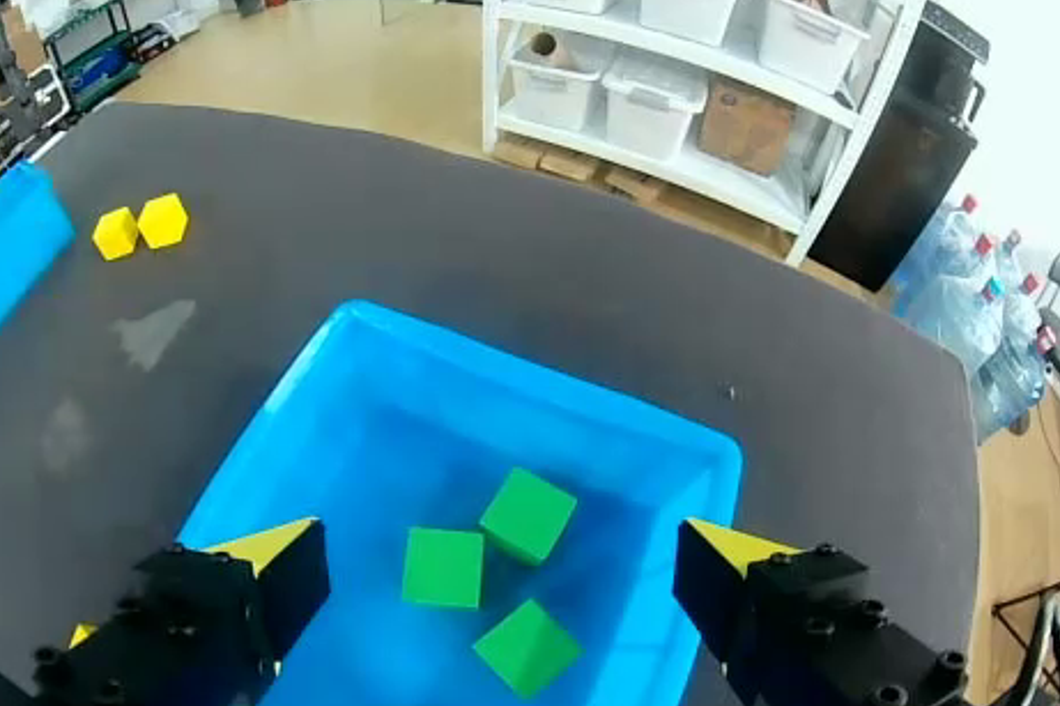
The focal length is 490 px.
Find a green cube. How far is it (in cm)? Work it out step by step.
Location: (527, 516)
Opposite edges: (494, 496), (559, 536)
Size in the image = √((559 − 494)² + (536 − 496)²) = 76 px
Real size ≈ 3.0 cm
Depth = focal length × real size ÷ size in the image = 490 × 3.0 ÷ 76 = 19.3 cm
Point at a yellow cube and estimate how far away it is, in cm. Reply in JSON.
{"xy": [164, 217], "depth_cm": 29.7}
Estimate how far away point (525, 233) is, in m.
0.323
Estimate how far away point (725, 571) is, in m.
0.084
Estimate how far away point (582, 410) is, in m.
0.175
